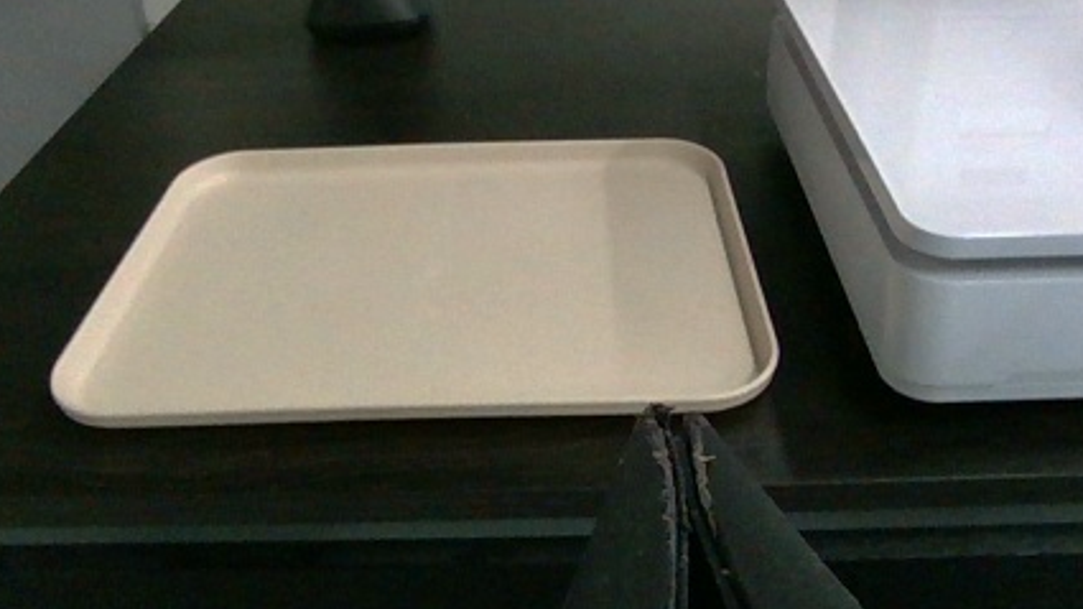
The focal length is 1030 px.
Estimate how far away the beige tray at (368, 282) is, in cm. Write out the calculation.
Physical span ≈ 30.6 cm
Endpoints: (103, 290), (752, 272)
Apparent span = √((752 − 103)² + (290 − 272)²) = 649 px
Distance = focal length × physical span ÷ apparent span = 1030 × 30.6 ÷ 649 = 48.6 cm
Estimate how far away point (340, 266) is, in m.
0.515
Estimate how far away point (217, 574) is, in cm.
40.3
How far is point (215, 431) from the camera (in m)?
0.416
